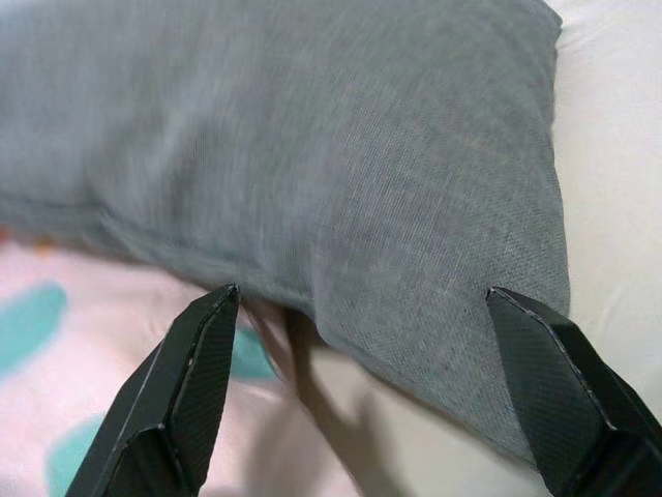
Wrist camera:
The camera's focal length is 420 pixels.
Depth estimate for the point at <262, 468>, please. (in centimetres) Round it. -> 12
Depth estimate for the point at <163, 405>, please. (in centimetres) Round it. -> 7
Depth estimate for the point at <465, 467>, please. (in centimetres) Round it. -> 15
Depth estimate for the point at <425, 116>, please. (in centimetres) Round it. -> 14
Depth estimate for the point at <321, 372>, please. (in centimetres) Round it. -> 21
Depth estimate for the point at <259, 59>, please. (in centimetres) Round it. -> 15
